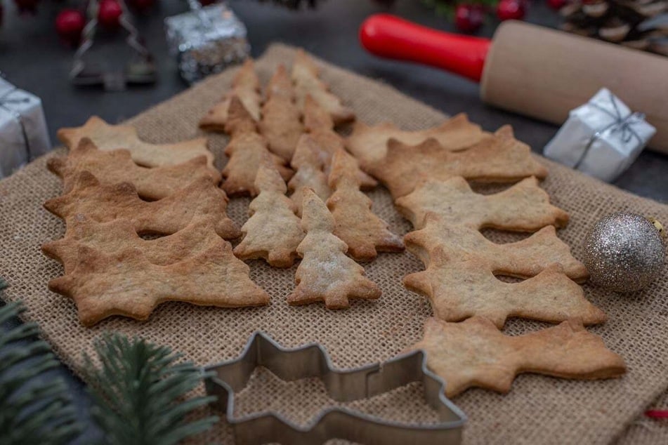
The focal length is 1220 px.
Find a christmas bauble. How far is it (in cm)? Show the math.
Location: (624, 252)
Edges: (583, 258), (664, 246)
Apparent size = sqrt((664 - 583)^2 + (258 - 246)^2) = 82 px
True size ≈ 2.9 cm
Depth = focal length * true size / apparent size = 1220 * 2.9 / 82 = 43.1 cm
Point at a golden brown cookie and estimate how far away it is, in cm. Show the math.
Location: (156, 282)
Edges: (48, 286), (263, 290)
Apparent size = sqrt((263 - 48)^2 + (290 - 286)^2) = 215 px
True size ≈ 7.6 cm
Depth = focal length * true size / apparent size = 1220 * 7.6 / 215 = 43.1 cm
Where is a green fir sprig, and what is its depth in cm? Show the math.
Location: (143, 393)
Edges: (84, 354), (199, 432)
Apparent size = sqrt((199 - 84)^2 + (432 - 354)^2) = 139 px
True size ≈ 4.5 cm
Depth = focal length * true size / apparent size = 1220 * 4.5 / 139 = 39.5 cm
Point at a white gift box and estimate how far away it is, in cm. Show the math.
Location: (600, 137)
Edges: (546, 156), (648, 123)
Apparent size = sqrt((648 - 546)^2 + (156 - 123)^2) = 107 px
True size ≈ 4.4 cm
Depth = focal length * true size / apparent size = 1220 * 4.4 / 107 = 50.2 cm
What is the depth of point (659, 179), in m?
0.524
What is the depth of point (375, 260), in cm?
46.0
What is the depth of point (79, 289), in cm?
43.0
